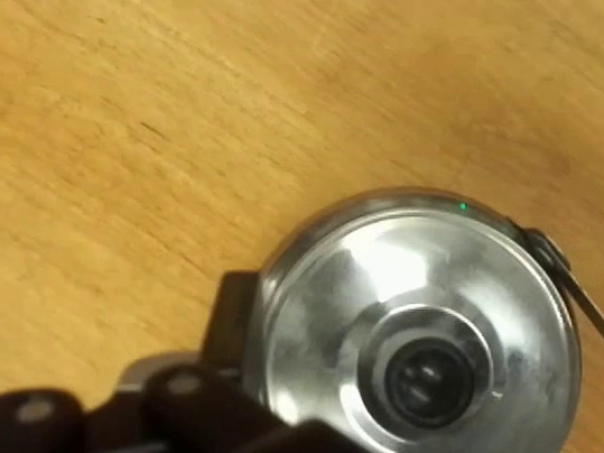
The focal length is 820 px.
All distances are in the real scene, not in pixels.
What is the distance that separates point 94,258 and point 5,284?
0.04 m

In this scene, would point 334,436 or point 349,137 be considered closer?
point 334,436

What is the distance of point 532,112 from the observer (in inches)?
12.74

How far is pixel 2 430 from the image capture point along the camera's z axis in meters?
0.10

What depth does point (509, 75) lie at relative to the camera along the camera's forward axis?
32.4cm

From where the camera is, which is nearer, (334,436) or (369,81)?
(334,436)

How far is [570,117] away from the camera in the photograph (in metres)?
0.32

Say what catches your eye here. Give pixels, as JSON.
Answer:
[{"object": "silver lid", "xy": [418, 322]}, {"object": "black knob", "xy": [431, 382]}]

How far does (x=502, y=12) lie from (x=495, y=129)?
0.05 meters

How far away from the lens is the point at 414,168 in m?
0.32

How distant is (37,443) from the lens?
102mm

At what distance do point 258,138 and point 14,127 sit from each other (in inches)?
3.72

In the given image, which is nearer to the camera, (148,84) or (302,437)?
(302,437)

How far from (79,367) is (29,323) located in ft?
0.08

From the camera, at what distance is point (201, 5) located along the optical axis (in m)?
0.33

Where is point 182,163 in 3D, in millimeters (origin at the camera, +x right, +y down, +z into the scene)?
(-47, -25, 322)

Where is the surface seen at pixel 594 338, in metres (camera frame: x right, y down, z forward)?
(0.115, 0.044, 0.320)

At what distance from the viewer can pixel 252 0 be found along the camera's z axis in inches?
12.81
